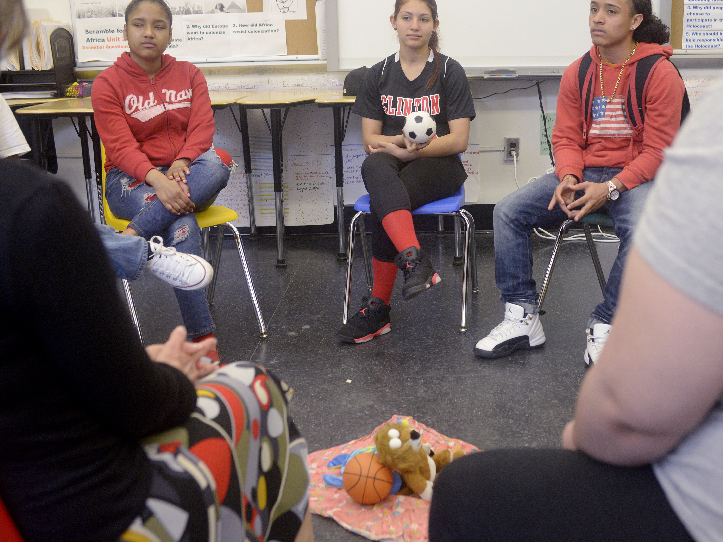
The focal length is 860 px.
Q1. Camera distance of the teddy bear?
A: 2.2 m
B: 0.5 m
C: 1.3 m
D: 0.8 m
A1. A: 2.2 m

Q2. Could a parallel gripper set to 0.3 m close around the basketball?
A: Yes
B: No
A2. A: Yes

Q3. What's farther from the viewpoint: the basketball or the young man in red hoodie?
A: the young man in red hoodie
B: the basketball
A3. A: the young man in red hoodie

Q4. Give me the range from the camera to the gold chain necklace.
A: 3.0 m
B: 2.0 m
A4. A: 3.0 m

